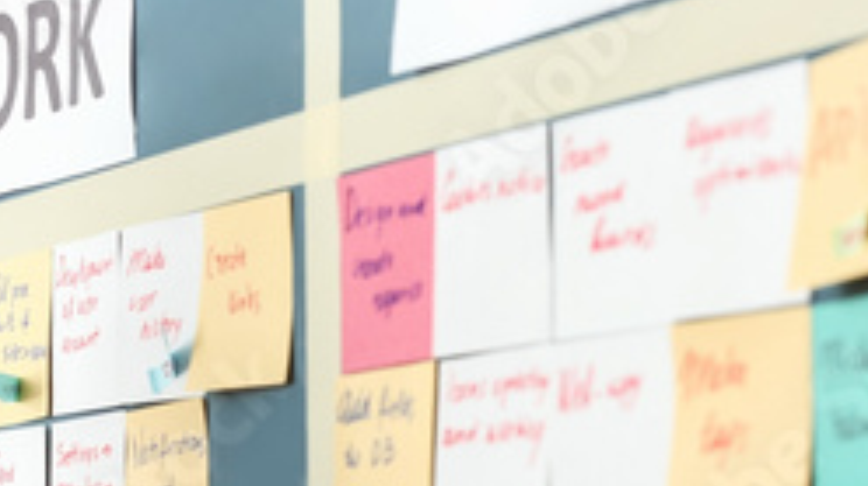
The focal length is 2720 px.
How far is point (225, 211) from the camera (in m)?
1.019
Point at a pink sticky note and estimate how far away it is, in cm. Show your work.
Position in the image: (386, 263)
Edges: (379, 365), (397, 162)
Span in pixels = sqrt((397 - 379)^2 + (365 - 162)^2) = 204 px
Physical span: about 7.2 cm
Depth = focal length * physical span / span in pixels = 2720 * 7.2 / 204 = 96.0 cm
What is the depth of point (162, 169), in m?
1.047
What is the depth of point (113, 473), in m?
1.054
